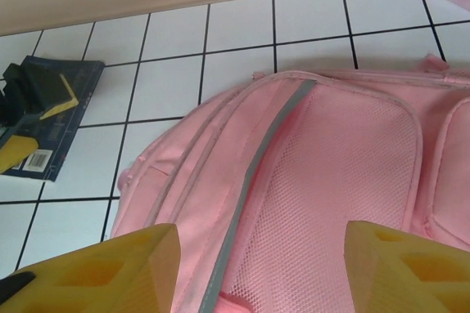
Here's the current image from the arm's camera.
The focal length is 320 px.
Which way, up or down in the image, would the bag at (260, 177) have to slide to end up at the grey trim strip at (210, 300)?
down

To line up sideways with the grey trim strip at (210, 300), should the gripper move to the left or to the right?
left

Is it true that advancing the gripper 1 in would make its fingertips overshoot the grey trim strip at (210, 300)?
no

